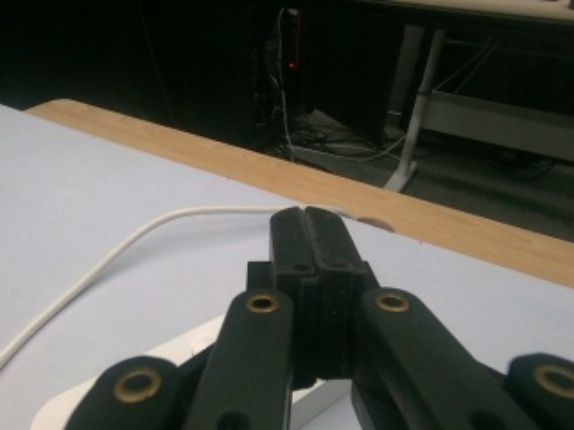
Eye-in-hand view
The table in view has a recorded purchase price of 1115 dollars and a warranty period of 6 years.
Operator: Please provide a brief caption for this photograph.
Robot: Black robotic gripper above a tabletop
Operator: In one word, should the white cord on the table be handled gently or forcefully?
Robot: Gently
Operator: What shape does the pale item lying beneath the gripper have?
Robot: It is elongated with a rounded end.
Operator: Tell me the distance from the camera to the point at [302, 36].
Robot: 198.6 centimeters
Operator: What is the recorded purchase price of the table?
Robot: The recorded purchase price of the table is 1115 dollars.
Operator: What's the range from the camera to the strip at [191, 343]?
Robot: 21.1 centimeters
